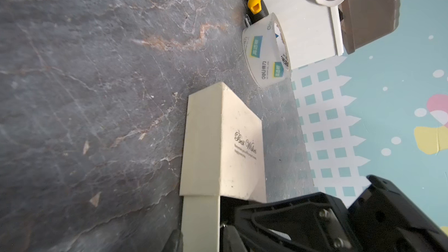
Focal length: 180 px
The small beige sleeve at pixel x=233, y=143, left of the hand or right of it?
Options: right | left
right
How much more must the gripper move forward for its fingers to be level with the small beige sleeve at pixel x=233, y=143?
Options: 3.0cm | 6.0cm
6.0cm
